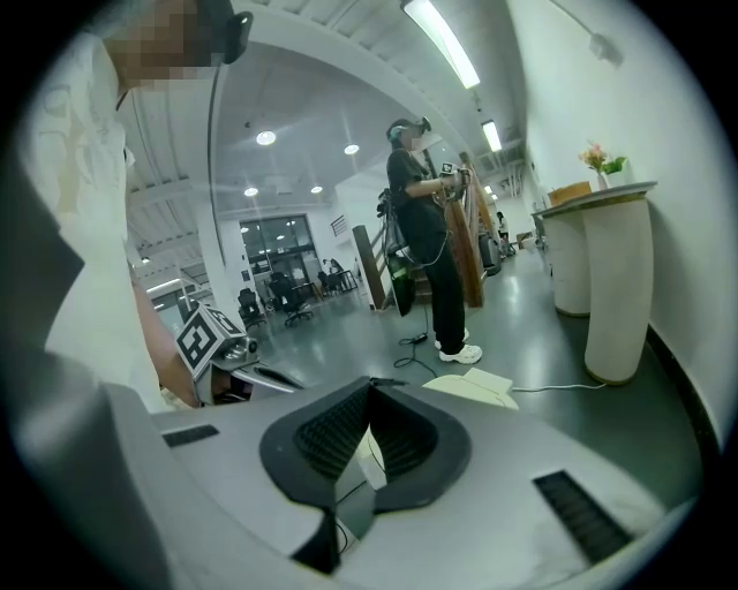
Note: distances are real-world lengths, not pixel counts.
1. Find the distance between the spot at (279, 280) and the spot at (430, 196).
345.2 cm
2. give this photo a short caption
gripper view of a bright indoor workspace
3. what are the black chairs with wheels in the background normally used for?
sitting at a desk
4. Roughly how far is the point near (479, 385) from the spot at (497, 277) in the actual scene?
278.3 cm
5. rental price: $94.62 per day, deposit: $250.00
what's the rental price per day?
the rental price is $94.62 per day.
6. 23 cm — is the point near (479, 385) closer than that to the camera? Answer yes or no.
no
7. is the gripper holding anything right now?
no, its jaws don't seem to be holding anything.
